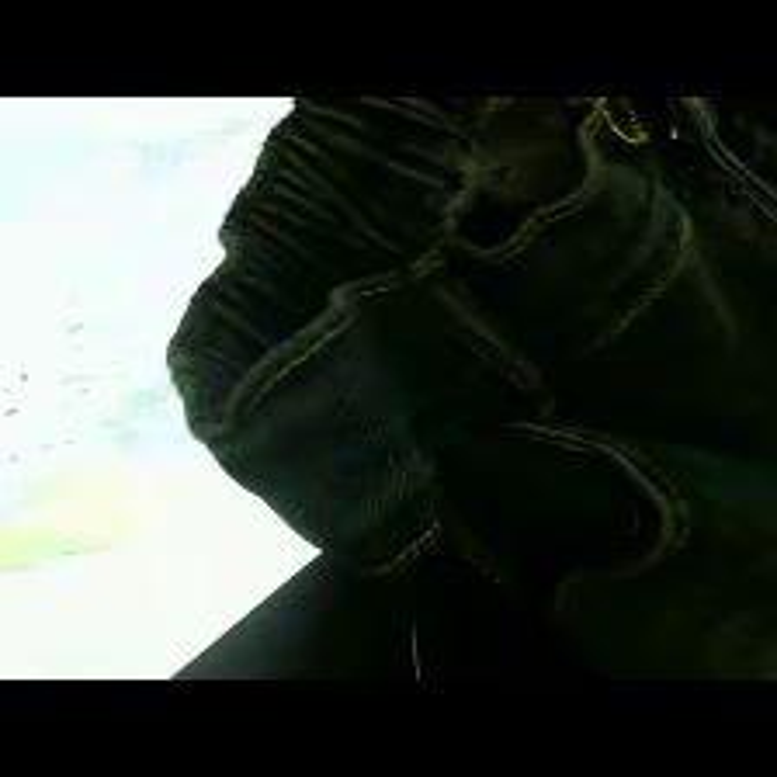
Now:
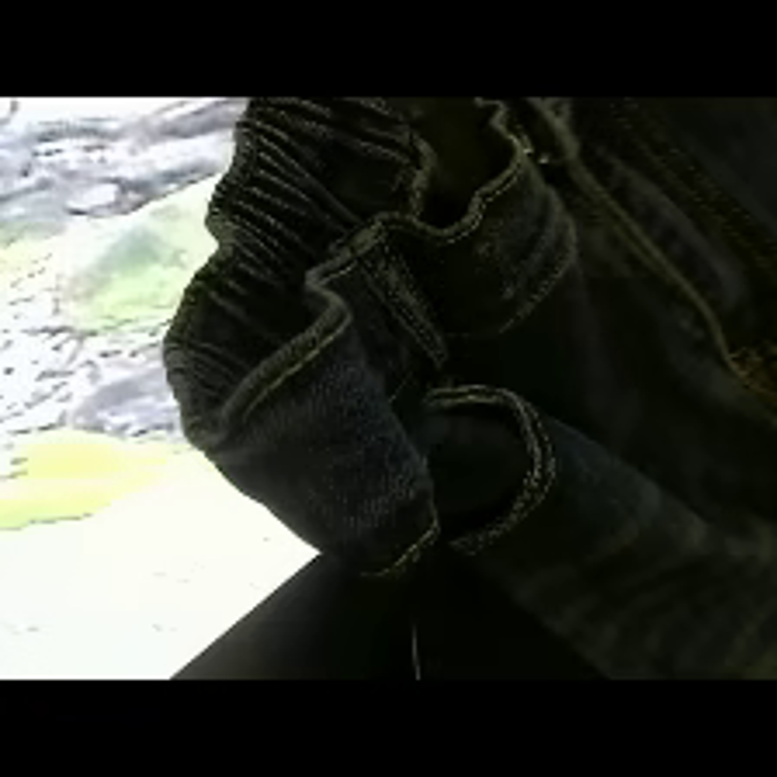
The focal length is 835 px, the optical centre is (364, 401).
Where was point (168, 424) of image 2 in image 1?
hidden
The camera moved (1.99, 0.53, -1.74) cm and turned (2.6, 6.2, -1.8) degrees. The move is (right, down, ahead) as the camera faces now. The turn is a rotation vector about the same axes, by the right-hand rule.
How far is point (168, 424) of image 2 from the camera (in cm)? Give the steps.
Match in image 1: hidden, so can't triangulate
Depth by eye ≈ 23.4 cm
